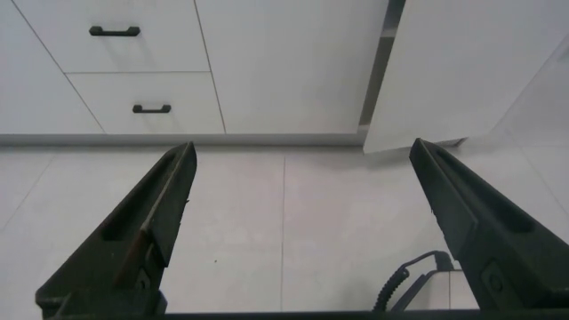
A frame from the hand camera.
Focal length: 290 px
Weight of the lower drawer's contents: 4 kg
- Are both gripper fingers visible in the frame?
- Yes, one shows on each side of the frame.
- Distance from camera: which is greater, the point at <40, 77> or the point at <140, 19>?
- The point at <40, 77>
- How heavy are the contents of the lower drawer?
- 4 kg
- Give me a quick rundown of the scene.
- The camera looks between two black gripper fingers at a pale tiled floor and a row of white cabinetry. There are drawers with dark handles on the left and a white door panel standing ajar on the right. A black cable-like piece shows near the bottom right.
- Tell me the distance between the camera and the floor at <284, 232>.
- 75.1 centimeters
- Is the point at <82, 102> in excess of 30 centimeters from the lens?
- Yes
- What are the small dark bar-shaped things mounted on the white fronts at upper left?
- Drawer handles
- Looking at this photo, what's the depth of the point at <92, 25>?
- 59.0 centimeters
